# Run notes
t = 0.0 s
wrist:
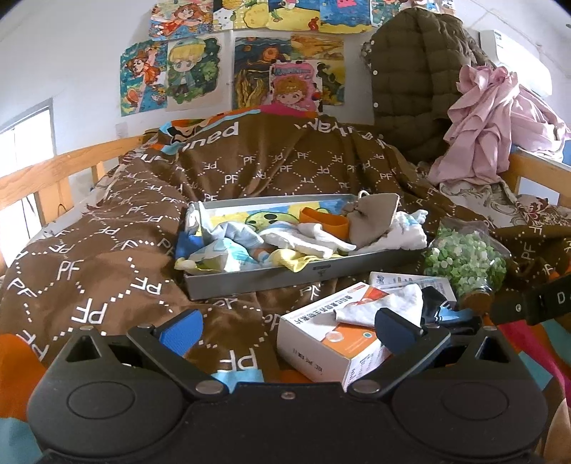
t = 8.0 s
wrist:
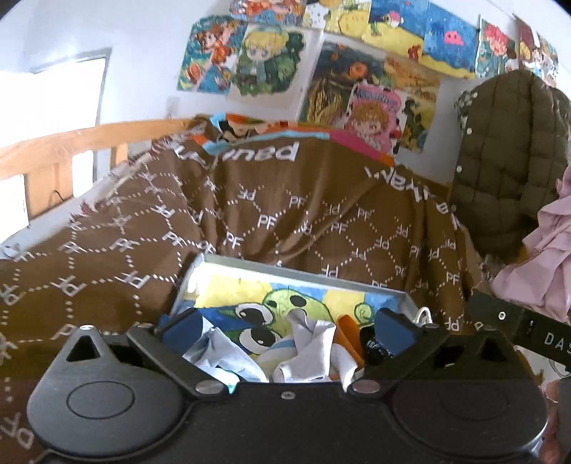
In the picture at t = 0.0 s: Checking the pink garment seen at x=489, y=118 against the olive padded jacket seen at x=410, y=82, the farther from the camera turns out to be the olive padded jacket.
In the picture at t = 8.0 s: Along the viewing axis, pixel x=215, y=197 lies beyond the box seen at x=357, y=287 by 9.1 cm.
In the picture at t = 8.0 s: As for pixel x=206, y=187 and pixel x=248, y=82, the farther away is pixel x=248, y=82.
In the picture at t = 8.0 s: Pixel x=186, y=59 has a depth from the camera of 89.7 cm.
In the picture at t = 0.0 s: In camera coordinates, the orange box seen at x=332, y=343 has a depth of 19.4 cm.
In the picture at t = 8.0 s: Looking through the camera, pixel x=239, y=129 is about 86.1 cm away.
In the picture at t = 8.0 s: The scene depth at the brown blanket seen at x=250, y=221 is 49.8 cm.
